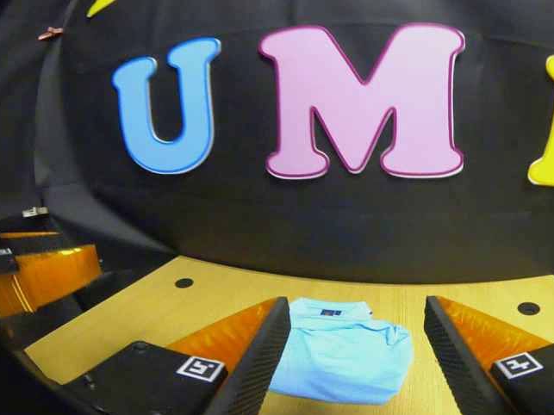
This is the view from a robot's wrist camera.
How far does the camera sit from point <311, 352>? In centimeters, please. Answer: 42.5 centimeters.
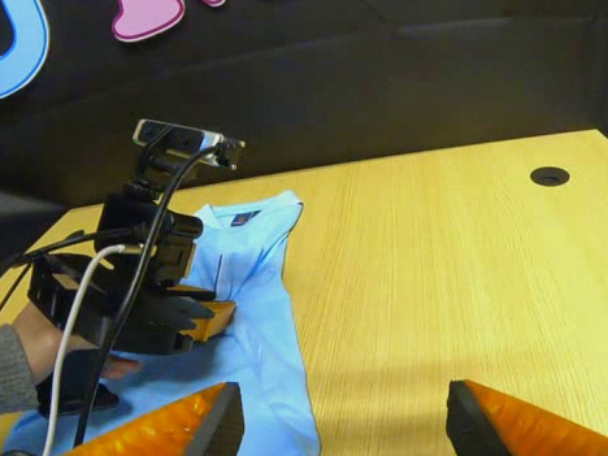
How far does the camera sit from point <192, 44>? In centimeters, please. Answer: 52.5 centimeters.
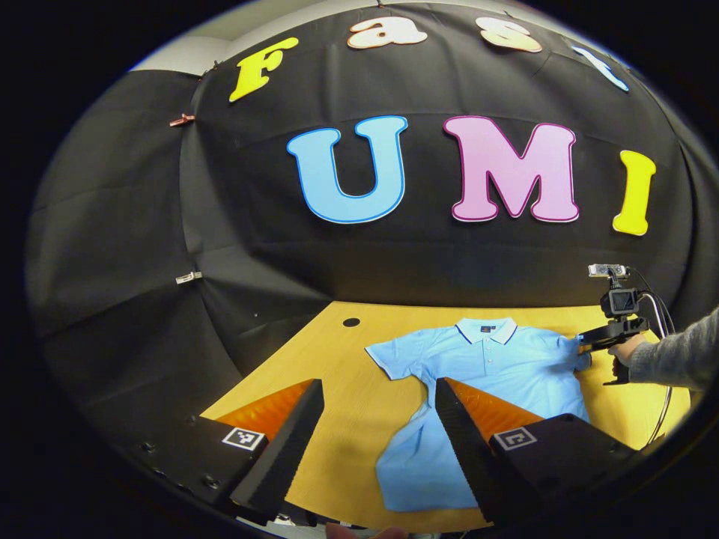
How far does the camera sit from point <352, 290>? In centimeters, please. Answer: 83.8 centimeters.
